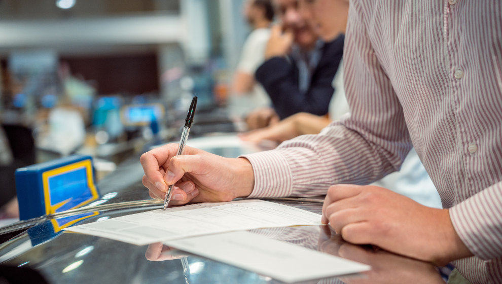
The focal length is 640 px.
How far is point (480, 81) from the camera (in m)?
0.74
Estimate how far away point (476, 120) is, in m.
0.75
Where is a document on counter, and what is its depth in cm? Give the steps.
Position in the image: (198, 221)
Opposite edges: (66, 229), (320, 215)
Span in pixels = √((320 - 66)² + (229 - 215)²) = 254 px
Real span ≈ 29.5 cm
Distance from the camera = focal length × real span / span in pixels = 640 × 29.5 / 254 = 74.3 cm
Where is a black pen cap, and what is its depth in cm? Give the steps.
Position in the image: (190, 112)
Opposite edges: (187, 126), (195, 96)
Span in pixels = √((195 - 187)² + (126 - 96)²) = 31 px
Real span ≈ 4.2 cm
Distance from the camera = focal length × real span / span in pixels = 640 × 4.2 / 31 = 86.7 cm
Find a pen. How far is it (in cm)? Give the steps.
Position in the image: (182, 142)
Opposite edges: (164, 209), (195, 96)
Span in pixels = √((195 - 164)² + (209 - 96)²) = 117 px
Real span ≈ 15.7 cm
Distance from the camera = focal length × real span / span in pixels = 640 × 15.7 / 117 = 85.9 cm
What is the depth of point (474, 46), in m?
0.75
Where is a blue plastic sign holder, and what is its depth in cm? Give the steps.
Position in the image: (55, 186)
Opposite edges: (18, 198), (94, 174)
Span in pixels = √((94 - 18)² + (198 - 174)²) = 80 px
Real span ≈ 10.7 cm
Distance from the camera = focal length × real span / span in pixels = 640 × 10.7 / 80 = 85.6 cm
